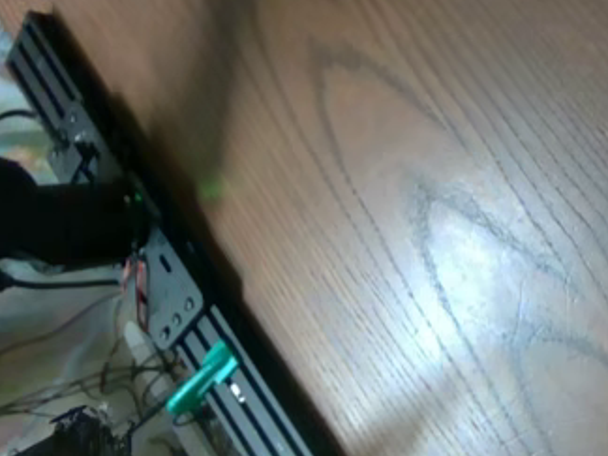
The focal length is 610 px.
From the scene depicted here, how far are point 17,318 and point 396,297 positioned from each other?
5.252ft

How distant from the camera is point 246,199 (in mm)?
441

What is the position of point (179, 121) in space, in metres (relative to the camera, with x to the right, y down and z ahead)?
(-0.090, -0.079, 0.476)

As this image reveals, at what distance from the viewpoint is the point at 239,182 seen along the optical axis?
443 millimetres

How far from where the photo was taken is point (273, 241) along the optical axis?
1.410ft

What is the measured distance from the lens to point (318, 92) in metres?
0.39

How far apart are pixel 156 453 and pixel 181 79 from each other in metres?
1.71

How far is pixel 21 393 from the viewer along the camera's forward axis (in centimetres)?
207.0

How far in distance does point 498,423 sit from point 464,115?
6.93 inches

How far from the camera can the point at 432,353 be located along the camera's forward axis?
1.171 feet

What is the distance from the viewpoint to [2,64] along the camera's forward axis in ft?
3.50

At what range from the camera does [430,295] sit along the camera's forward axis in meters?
0.35

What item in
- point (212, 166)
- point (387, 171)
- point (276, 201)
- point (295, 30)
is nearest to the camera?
point (387, 171)

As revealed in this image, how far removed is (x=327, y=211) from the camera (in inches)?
15.61

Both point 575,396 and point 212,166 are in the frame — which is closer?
point 575,396

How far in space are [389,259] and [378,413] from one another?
102mm

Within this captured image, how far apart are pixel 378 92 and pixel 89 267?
0.24 meters

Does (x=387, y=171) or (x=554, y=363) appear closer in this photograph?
(x=554, y=363)

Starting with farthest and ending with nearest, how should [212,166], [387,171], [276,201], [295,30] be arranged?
1. [212,166]
2. [276,201]
3. [295,30]
4. [387,171]

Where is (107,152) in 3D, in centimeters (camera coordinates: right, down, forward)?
(-14.3, -5.6, 48.7)

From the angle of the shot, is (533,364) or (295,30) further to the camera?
(295,30)

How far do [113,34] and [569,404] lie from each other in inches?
17.05

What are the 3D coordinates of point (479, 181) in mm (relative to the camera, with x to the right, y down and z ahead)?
(97, -26, 326)
